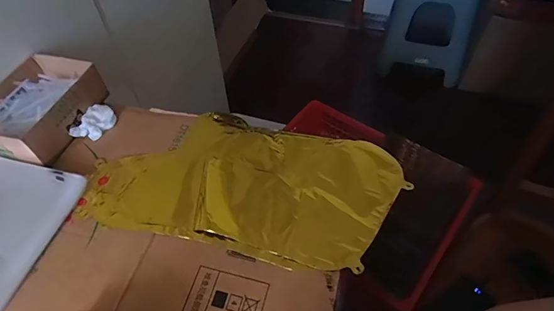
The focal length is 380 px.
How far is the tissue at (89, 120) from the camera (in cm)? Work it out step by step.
Edges: (105, 104), (75, 137)
Real span ≈ 7.2 cm
Span in pixels = √((105 - 75)² + (137 - 104)²) = 45 px
Distance = focal length × real span / span in pixels = 380 × 7.2 / 45 = 60.8 cm
